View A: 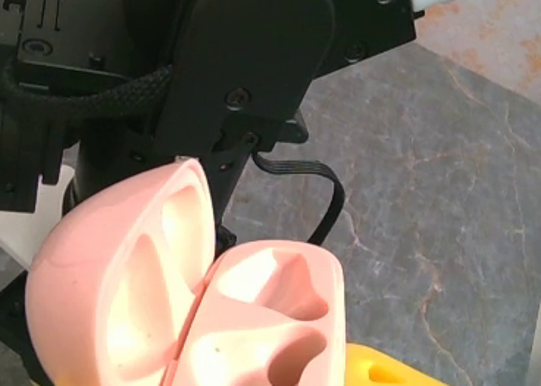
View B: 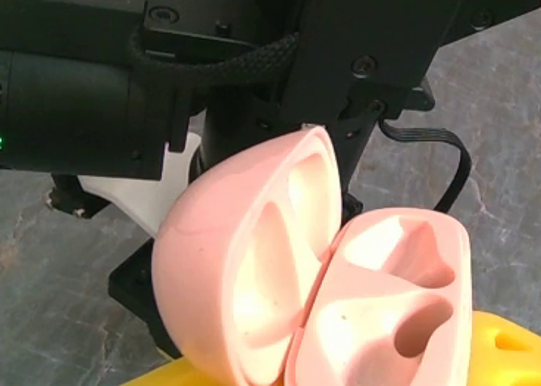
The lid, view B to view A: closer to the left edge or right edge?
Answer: left edge
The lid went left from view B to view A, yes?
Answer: yes
